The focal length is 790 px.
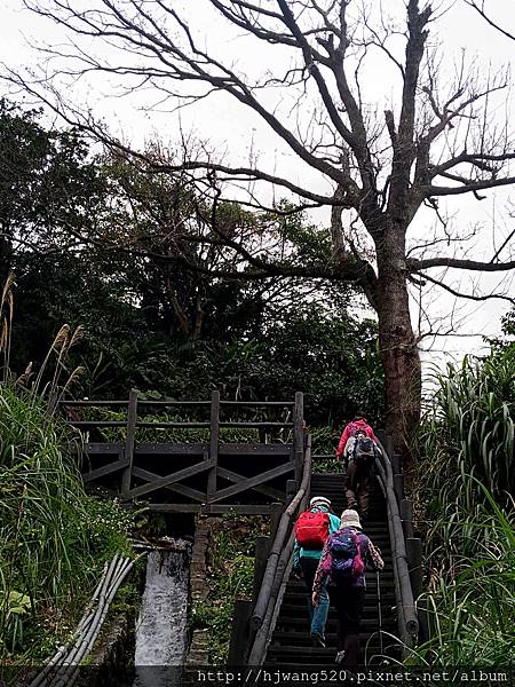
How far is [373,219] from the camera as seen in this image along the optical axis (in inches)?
498

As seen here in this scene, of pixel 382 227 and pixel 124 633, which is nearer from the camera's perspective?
pixel 124 633

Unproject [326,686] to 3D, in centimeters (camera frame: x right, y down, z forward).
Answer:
(41, 202, 468)

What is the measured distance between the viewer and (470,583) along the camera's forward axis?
3.93 metres

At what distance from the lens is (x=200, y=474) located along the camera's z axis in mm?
11906

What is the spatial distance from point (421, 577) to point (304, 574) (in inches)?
39.0

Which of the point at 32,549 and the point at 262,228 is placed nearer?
the point at 32,549

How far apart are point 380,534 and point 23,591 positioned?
12.0 feet

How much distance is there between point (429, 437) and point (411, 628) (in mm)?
4062

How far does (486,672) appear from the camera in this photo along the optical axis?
3.29 metres

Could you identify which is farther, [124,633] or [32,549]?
[124,633]

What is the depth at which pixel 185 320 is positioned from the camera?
18.2 meters

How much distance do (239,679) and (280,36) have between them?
11.7 metres

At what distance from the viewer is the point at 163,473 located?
1234 cm

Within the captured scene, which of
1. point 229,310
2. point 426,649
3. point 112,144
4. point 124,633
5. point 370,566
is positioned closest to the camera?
point 426,649

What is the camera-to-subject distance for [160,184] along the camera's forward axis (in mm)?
15727

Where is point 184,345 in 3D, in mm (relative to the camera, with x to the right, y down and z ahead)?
(-1585, 37, 17312)

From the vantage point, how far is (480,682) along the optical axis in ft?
10.9

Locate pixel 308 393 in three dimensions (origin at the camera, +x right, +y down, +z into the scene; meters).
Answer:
(1.08, 1.05, 16.78)

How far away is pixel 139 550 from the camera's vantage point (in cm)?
949

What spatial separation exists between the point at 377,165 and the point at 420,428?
14.2 ft

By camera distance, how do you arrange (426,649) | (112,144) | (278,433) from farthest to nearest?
(278,433) → (112,144) → (426,649)

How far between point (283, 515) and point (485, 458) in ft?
6.71
